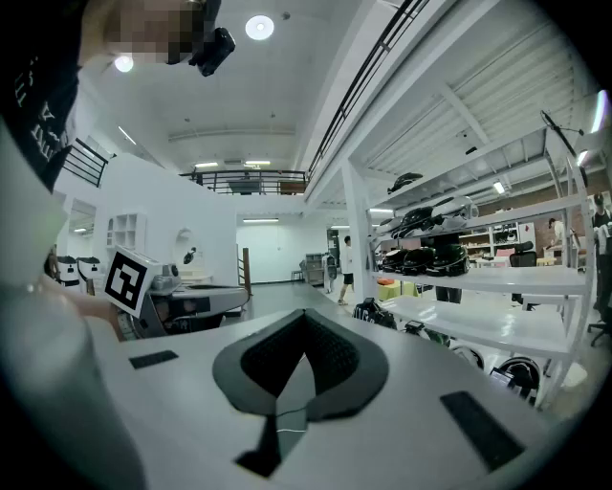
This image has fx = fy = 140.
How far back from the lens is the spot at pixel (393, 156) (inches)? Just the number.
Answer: 85.1
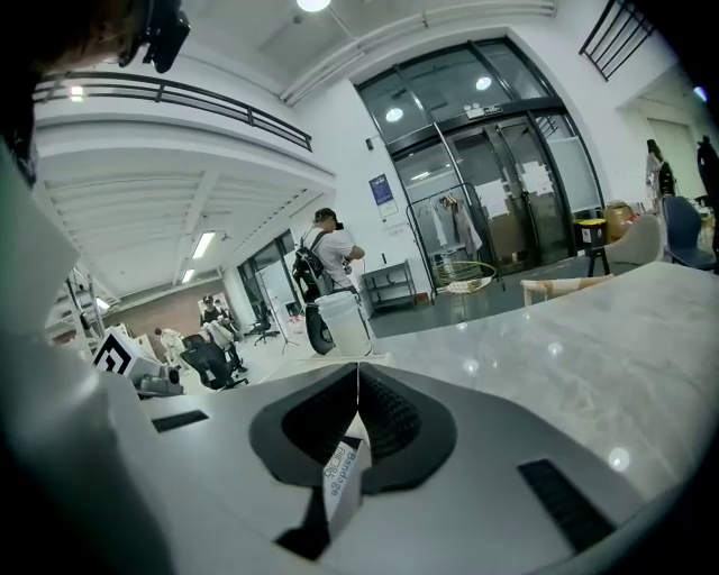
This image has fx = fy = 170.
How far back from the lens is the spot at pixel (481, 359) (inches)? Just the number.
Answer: 10.1
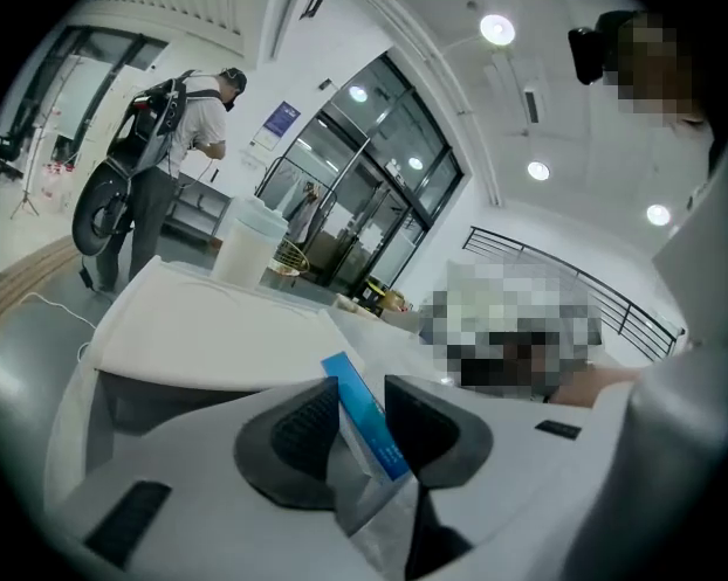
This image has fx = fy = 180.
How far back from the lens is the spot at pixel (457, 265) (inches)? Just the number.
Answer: 188.8
